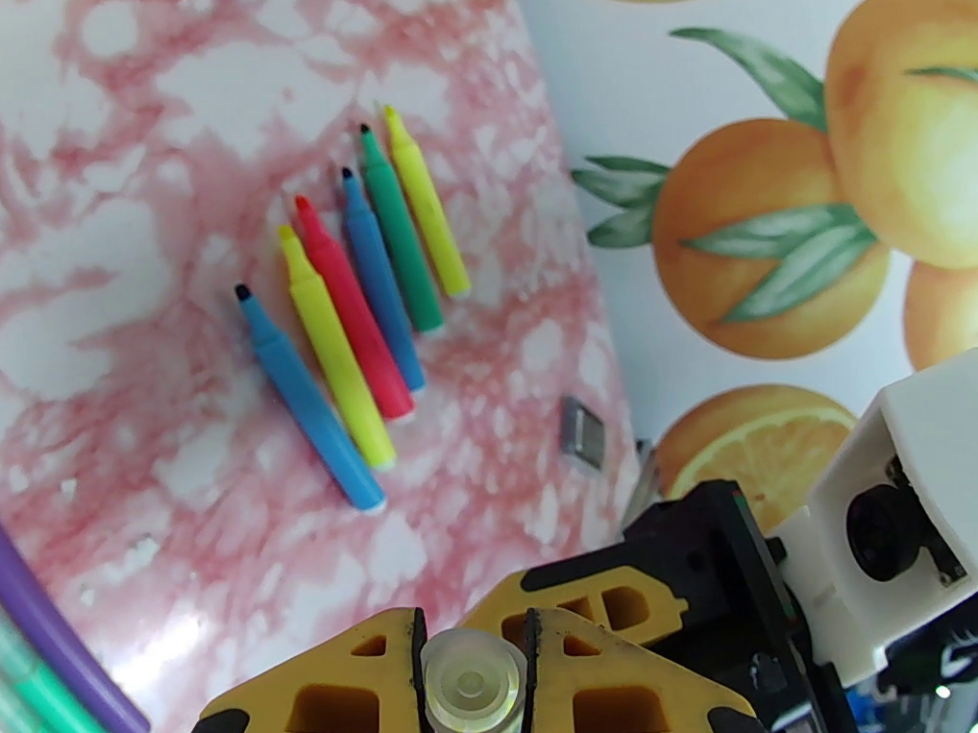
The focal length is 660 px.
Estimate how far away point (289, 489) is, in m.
0.260
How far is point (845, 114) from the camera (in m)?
0.557
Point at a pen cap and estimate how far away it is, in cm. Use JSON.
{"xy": [27, 726], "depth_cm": 12.3}
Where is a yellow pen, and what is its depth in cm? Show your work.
Location: (309, 292)
Edge pixels: (280, 227), (383, 467)
Apparent span = sqrt((383 - 280)**2 + (467 - 227)**2) = 261 px
Physical span ~ 11.9 cm
Depth = focal length * physical span / apparent span = 660 * 11.9 / 261 = 30.1 cm
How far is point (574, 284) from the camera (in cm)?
60.2
